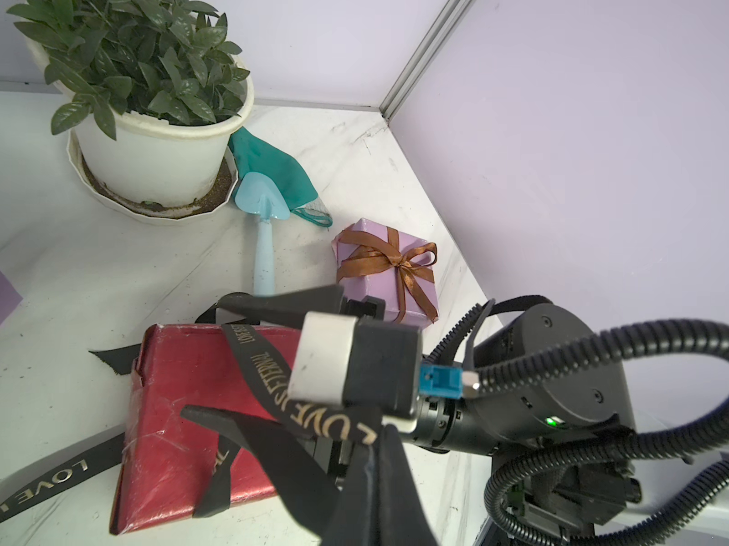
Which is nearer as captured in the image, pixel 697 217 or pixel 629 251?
pixel 697 217

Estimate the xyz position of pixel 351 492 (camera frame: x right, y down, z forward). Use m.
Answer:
(-0.003, 0.046, 0.069)

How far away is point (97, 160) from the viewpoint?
1.056 feet

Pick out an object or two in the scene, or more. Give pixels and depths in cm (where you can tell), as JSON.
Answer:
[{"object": "black lettered ribbon", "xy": [263, 368]}, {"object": "tied brown bow", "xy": [387, 269], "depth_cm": 42.7}, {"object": "pale blue trowel", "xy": [263, 237], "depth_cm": 40.8}, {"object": "glossy red gift box", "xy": [176, 406]}]

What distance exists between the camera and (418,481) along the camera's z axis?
0.41m

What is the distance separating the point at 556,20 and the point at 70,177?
726 millimetres

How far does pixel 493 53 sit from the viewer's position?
1.896ft

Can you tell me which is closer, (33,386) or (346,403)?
(346,403)

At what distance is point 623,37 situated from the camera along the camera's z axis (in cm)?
44.3

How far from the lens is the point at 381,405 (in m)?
0.10

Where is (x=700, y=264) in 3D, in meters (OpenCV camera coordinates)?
(0.529, -0.013, 0.448)

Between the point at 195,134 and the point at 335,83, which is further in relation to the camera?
the point at 335,83

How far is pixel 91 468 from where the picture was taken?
271 mm

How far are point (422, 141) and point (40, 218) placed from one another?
26.36 inches

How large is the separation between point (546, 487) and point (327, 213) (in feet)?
1.35

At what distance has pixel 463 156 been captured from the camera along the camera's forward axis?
67.7cm

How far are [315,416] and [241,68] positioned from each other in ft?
1.16

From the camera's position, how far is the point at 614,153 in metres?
0.49
